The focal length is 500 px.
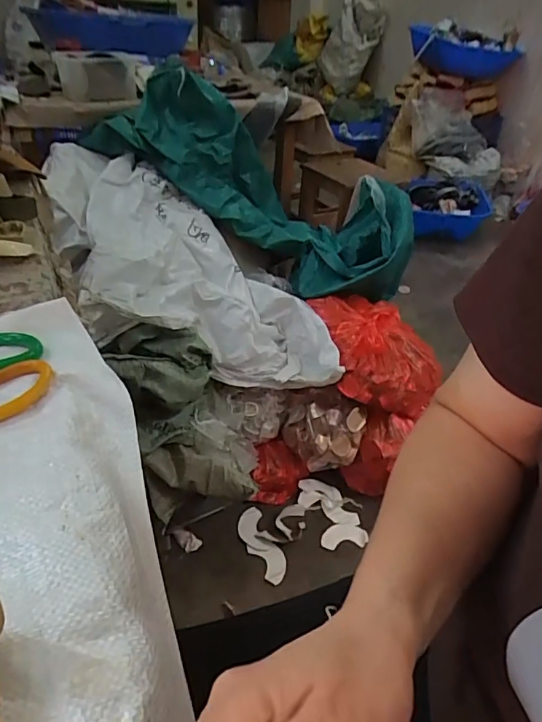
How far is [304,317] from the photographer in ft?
3.753

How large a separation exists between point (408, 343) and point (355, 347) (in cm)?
16.3

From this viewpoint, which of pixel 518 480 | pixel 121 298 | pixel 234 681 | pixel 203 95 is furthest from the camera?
pixel 203 95

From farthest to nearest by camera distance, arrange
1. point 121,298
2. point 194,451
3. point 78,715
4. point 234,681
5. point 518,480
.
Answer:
point 194,451, point 121,298, point 518,480, point 78,715, point 234,681

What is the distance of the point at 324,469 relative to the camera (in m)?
1.159

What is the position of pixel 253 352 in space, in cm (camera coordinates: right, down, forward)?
(-3.8, -1.8, 106.0)

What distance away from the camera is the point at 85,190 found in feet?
3.483

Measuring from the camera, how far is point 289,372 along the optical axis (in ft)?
3.548

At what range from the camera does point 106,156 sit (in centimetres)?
118.9

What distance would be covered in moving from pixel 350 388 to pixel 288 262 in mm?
670

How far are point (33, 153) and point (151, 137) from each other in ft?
1.223

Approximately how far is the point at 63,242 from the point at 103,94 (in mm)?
485

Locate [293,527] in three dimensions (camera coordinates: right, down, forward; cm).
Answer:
(5.0, 37.3, 111.0)

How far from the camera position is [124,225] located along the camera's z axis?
0.987 meters

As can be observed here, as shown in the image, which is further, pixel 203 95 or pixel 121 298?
pixel 203 95

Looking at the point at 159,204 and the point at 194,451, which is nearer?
the point at 194,451

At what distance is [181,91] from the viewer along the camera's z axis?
113.9cm

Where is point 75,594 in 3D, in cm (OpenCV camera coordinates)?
(-9.9, 11.8, 25.0)

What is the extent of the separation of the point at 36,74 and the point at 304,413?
1184 millimetres

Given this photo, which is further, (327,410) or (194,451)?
(327,410)

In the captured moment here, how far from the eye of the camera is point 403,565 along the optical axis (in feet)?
0.769

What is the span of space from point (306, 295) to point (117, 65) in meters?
0.760

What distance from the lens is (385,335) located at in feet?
3.850
